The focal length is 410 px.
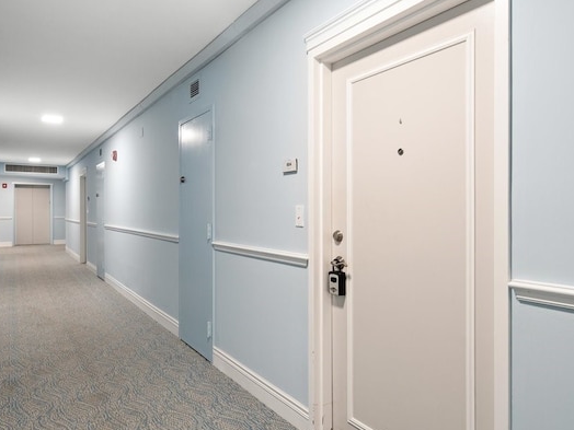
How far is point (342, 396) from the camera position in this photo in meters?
2.18

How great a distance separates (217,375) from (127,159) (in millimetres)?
3831

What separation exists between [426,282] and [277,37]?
171 centimetres

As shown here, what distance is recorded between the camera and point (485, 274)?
1.57m

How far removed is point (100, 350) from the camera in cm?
352

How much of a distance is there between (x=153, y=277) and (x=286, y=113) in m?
3.08

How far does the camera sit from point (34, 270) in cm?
801

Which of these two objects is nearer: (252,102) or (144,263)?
(252,102)

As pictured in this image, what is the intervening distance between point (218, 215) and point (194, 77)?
136cm

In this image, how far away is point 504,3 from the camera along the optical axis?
139 centimetres

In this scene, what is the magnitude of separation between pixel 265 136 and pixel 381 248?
3.63 feet

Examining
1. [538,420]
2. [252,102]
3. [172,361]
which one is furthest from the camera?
[172,361]

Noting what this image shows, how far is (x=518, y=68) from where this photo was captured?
4.47 ft

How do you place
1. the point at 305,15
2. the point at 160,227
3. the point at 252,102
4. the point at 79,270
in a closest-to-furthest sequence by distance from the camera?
the point at 305,15, the point at 252,102, the point at 160,227, the point at 79,270

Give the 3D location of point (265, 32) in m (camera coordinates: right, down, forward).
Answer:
(-0.14, -1.18, 2.67)

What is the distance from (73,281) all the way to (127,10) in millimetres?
5570

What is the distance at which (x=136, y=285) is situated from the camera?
5.37 m

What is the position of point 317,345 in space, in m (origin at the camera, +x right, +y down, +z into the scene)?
(0.16, 0.71, 2.21)

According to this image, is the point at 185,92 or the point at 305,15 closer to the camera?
the point at 305,15

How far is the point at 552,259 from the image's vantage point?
130 centimetres

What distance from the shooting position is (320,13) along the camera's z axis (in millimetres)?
2201

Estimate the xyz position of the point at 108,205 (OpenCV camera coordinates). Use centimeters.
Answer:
(-302, -17, 680)
